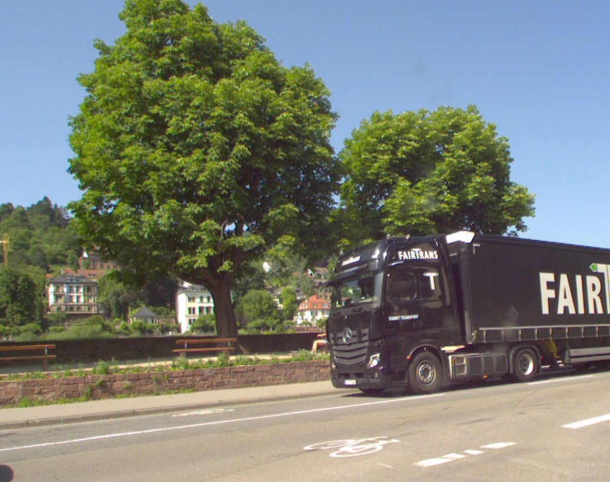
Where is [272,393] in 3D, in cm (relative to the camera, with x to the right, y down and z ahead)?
(-84, 405, 1492)

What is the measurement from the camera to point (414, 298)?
1348cm

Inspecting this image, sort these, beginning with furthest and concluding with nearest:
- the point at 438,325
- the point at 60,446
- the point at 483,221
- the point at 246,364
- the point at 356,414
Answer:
the point at 483,221, the point at 246,364, the point at 438,325, the point at 356,414, the point at 60,446

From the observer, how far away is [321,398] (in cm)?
1377

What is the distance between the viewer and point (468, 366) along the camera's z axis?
13.7m

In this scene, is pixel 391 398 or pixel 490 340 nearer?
pixel 391 398

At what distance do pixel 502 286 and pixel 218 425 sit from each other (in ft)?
28.7

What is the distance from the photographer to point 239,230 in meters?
25.4

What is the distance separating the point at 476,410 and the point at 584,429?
2610 millimetres

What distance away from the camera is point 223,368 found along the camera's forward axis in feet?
55.4

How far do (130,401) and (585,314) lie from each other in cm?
1332

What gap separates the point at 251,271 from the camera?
93.8ft

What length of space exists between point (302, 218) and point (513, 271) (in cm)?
1249

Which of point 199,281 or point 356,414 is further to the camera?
point 199,281

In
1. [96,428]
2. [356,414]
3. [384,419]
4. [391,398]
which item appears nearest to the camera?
[384,419]

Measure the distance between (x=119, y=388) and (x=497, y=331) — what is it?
1025 centimetres

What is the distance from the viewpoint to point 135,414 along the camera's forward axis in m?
12.8

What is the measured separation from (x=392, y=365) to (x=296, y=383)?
230 inches

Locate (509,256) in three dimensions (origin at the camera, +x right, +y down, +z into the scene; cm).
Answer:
(568, 37, 1495)

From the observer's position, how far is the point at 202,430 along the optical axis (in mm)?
9019

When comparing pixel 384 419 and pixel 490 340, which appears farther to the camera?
pixel 490 340

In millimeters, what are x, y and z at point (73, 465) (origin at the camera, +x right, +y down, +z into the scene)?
(-2792, 2721, 7010)

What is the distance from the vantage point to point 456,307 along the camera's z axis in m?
13.9
